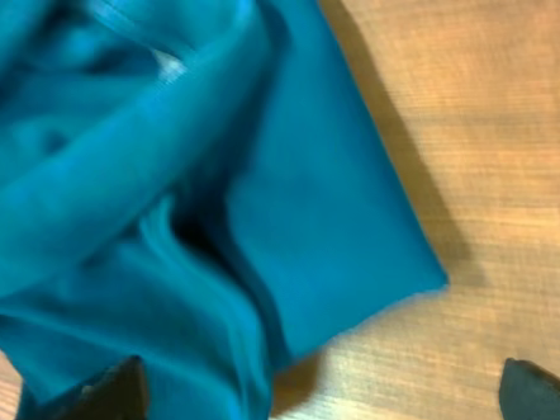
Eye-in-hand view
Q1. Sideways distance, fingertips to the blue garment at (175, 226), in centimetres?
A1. Left by 8.1 cm

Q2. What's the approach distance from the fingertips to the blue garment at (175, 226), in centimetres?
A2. Approx. 11.8 cm

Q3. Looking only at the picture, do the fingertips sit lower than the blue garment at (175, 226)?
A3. Yes

